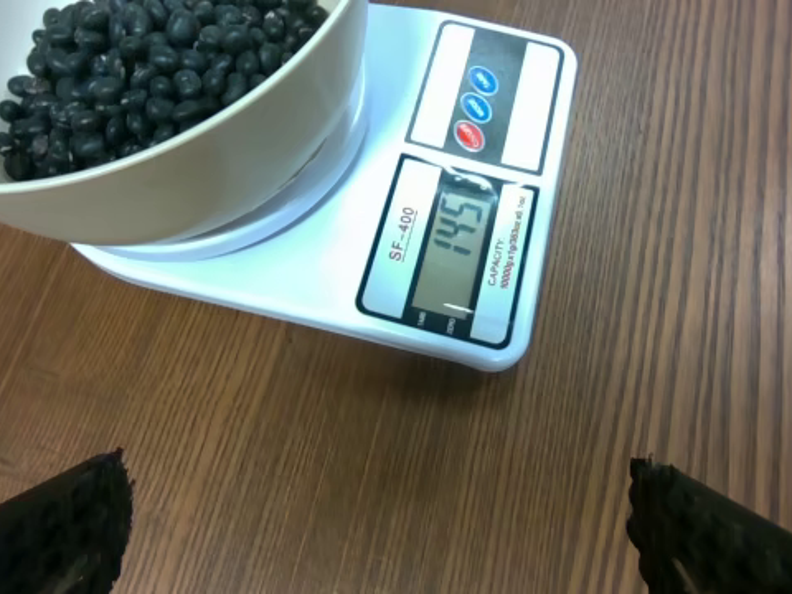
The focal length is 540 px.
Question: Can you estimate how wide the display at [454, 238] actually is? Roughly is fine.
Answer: ~0.02 meters

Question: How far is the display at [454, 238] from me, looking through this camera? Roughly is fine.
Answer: ~0.20 meters

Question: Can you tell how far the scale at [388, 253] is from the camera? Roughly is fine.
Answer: ~0.20 meters

